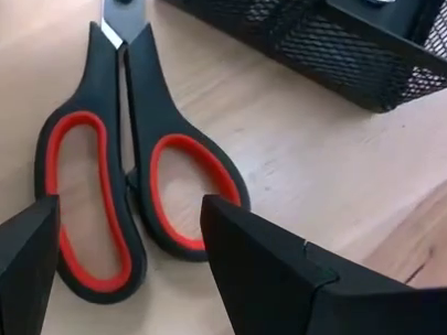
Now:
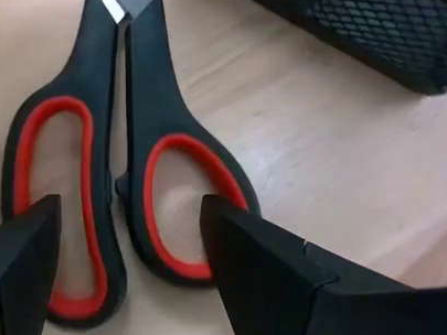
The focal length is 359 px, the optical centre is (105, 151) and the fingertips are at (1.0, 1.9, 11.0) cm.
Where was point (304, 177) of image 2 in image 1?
[280, 182]
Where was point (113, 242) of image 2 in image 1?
[133, 227]
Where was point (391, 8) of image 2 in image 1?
[338, 45]
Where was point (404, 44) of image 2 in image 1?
[352, 73]
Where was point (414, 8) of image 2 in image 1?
[354, 46]
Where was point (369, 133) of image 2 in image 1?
[331, 144]
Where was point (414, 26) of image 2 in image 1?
[357, 60]
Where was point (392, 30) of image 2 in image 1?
[342, 62]
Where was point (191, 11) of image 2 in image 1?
[182, 45]
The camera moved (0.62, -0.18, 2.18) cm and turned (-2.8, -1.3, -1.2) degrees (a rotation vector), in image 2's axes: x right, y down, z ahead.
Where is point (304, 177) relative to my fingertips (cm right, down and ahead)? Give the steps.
Same point in image 1: (280, 182)
Lens distortion: small
Corrected for the turn = (280, 182) rotated by (2.8, 1.3, 1.2) degrees = (289, 168)
Parallax in x = 289 - 304 = -15 px
Pixels from centre = 289 - 105 = 184 px
Depth = (focal length * move right - pixels from centre * move ahead) / parallax = (359 * 0.62 - 184 * 2.18) / (-15) = (222.58 - 401.12) / (-15) = -178.54 / (-15) = 11.9 cm
Right of the camera = (x - centre x) * depth / focal length = (304 - 105) * 11.9 / 359 = 6.6 cm
Down from the camera = (y - centre y) * depth / focal length = (177 - 151) * 11.9 / 359 = 0.9 cm
From the fingertips = (right, down, depth) - fingertips = (6.6, 0.9, 11.9) - (1.0, 1.9, 11.0) = (5.6, -1.0, 0.9) cm
Would the fingertips close on that exact spot? no
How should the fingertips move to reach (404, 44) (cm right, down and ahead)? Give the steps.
Same point in image 1: (352, 73)
Lens distortion: small
Corrected for the turn = (352, 73) rotated by (2.8, 1.3, 1.2) degrees = (369, 58)
Parallax in x = 369 - 404 = -35 px
Pixels from centre = 369 - 105 = 264 px
Depth = (focal length * move right - pixels from centre * move ahead) / parallax = (359 * 0.62 - 264 * 2.18) / (-35) = (222.58 - 575.52) / (-35) = -352.94 / (-35) = 10.1 cm
Right of the camera = (x - centre x) * depth / focal length = (404 - 105) * 10.1 / 359 = 8.4 cm
Down from the camera = (y - centre y) * depth / focal length = (44 - 151) * 10.1 / 359 = -3.0 cm
From the fingertips = (right, down, depth) - fingertips = (8.4, -3.0, 10.1) - (1.0, 1.9, 11.0) = (7.4, -4.9, -0.9) cm
Would the fingertips close on that exact spot? no
